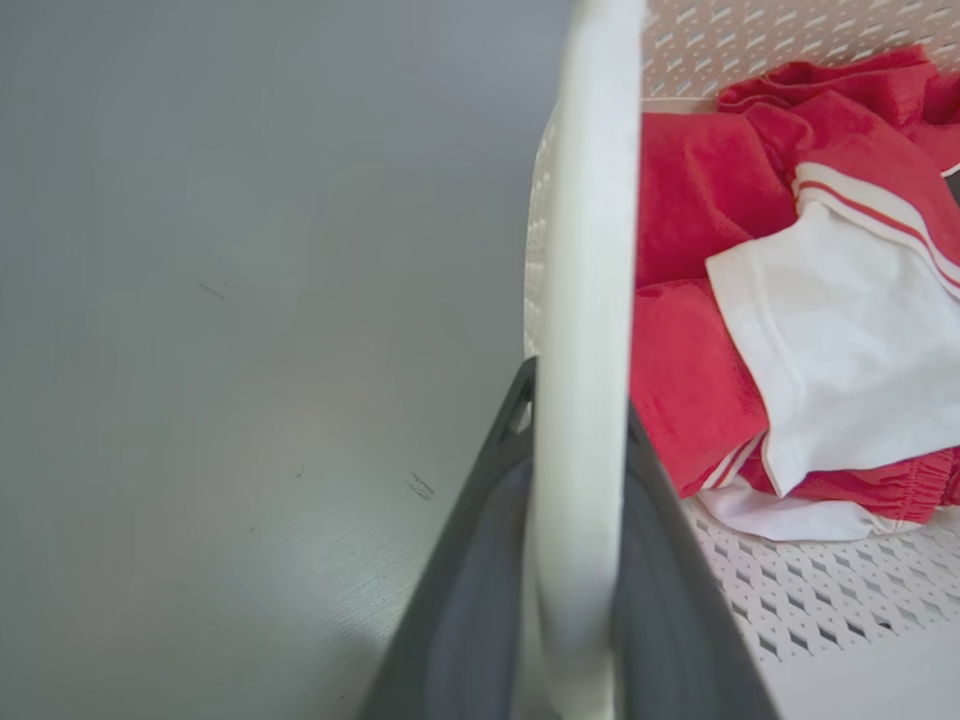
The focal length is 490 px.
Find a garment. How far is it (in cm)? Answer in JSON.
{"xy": [846, 286], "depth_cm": 15.4}
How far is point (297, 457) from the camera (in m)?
0.205
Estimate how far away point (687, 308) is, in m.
0.151
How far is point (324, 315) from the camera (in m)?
0.204
